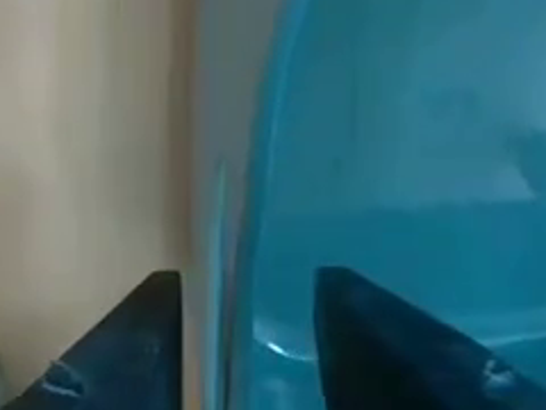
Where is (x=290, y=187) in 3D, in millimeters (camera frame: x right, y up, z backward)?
(4, 5, -204)

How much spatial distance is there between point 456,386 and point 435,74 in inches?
5.63

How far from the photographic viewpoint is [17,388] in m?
0.216

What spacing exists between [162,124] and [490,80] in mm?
91

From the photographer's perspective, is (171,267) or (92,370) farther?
(171,267)

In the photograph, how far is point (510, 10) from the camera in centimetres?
20.1

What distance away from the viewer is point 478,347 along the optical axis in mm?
82

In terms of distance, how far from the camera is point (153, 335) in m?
0.080

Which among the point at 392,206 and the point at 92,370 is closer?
the point at 92,370

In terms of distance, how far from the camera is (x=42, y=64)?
0.585ft

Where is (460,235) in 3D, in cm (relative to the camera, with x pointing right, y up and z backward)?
(5.5, -0.9, -22.8)

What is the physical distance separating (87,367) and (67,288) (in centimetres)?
14.1

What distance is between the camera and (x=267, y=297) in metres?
0.217

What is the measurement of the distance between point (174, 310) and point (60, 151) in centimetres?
11.2

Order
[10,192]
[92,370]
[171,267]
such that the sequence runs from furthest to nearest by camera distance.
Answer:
[171,267] → [10,192] → [92,370]

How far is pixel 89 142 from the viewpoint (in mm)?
190

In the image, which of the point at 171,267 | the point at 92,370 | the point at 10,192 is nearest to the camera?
the point at 92,370

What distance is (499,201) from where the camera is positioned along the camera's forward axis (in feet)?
0.745

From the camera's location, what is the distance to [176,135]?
0.196m

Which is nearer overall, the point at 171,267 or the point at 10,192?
the point at 10,192

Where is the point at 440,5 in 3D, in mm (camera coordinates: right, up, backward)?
(42, 51, -194)

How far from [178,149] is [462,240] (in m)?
0.091

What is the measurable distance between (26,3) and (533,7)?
0.132 m
